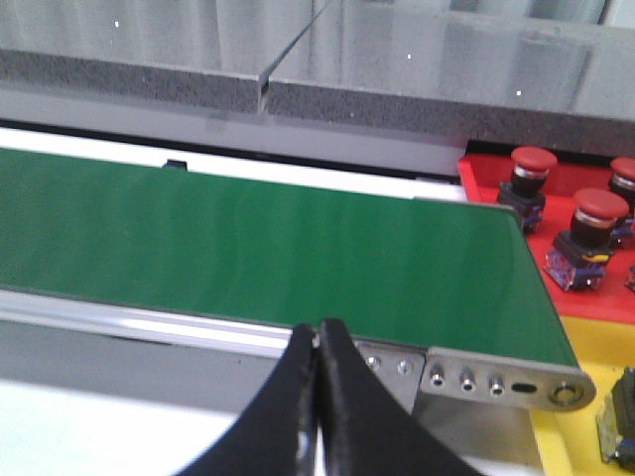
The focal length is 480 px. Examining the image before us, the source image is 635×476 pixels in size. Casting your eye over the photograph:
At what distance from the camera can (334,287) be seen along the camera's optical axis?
273 millimetres

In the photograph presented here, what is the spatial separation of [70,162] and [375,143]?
0.982 ft

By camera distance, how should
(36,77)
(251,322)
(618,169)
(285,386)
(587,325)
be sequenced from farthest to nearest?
(36,77), (618,169), (587,325), (251,322), (285,386)

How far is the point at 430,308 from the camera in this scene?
0.864 feet

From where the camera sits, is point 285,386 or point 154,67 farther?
point 154,67

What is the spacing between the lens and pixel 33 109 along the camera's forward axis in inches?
22.62

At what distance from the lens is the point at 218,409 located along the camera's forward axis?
0.280 meters

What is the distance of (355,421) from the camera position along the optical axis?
0.074 metres

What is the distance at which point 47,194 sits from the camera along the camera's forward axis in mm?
333

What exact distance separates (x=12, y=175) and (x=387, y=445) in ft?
1.217

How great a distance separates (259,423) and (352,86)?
460 mm

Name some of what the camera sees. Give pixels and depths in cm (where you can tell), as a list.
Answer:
- yellow tray [585, 436]: 28.0 cm
- green belt [249, 258]: 28.9 cm
- red tray [585, 298]

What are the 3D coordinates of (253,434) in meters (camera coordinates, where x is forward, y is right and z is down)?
(0.071, -0.010, 0.030)

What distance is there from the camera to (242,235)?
0.310m

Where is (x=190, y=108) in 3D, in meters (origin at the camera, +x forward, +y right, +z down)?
(0.540, -0.145, -0.132)

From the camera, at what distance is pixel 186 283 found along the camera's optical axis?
26.6 centimetres

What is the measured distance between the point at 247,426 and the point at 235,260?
0.217 metres

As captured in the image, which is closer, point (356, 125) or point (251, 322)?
point (251, 322)
